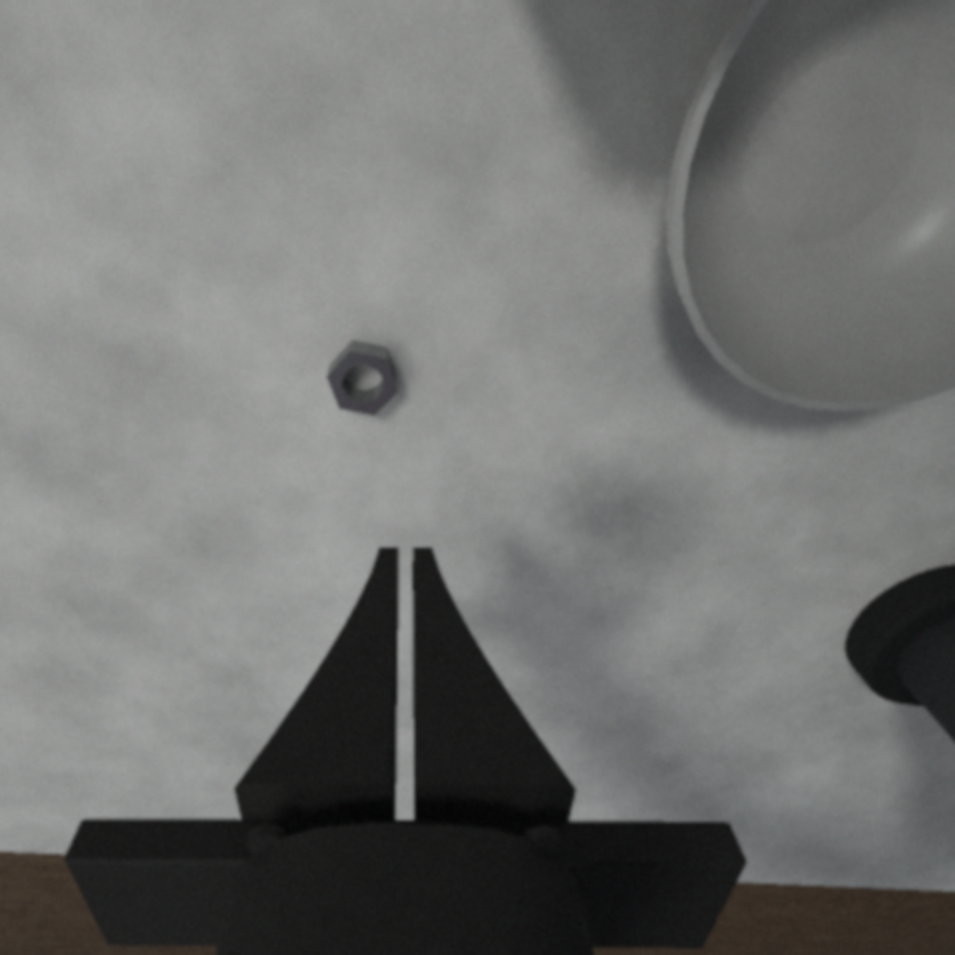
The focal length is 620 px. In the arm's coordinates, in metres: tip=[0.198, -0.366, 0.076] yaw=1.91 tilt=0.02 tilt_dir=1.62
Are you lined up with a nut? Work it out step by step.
Nut: pixel (355, 394)
Where the gripper would land: (399, 361)
Gap right in the picture ~ -0.019 m
Gap up in the picture ~ -0.011 m
Picture right, in the arm's axes = (cos(yaw), sin(yaw)) = (cos(1.91), sin(1.91)) = (-0.333, 0.943)
Picture up, in the arm's axes = (-sin(yaw), cos(yaw)) = (-0.943, -0.333)
Move = gap right * picture right + gap up * picture up = -0.019 * (-0.333, 0.943) + (-0.011) * (-0.943, -0.333) = (0.017, -0.014) m
Target = tip + move = (0.198, -0.366) + (0.017, -0.014) = (0.215, -0.380) m
Distance to move = sqrt(0.017**2 + (-0.014)**2) = 0.022 m
Lined up (within 0.02 m)? 0.022 >= 0.02, so no
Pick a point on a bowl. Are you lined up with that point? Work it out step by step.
Bowl: pixel (864, 197)
Where the gripper would land: (399, 361)
Gap right in the picture ~ 0.171 m
Gap up in the picture ~ 0.064 m
Picture right, in the arm's axes = (cos(yaw), sin(yaw)) = (cos(1.91), sin(1.91)) = (-0.333, 0.943)
Picture up, in the arm's axes = (-sin(yaw), cos(yaw)) = (-0.943, -0.333)
Move = gap right * picture right + gap up * picture up = 0.171 * (-0.333, 0.943) + 0.064 * (-0.943, -0.333) = (-0.117, 0.140) m
Target = tip + move = (0.198, -0.366) + (-0.117, 0.140) = (0.081, -0.226) m
Distance to move = sqrt((-0.117)**2 + 0.140**2) = 0.182 m
Lined up (within 0.02 m)? 0.182 >= 0.02, so no
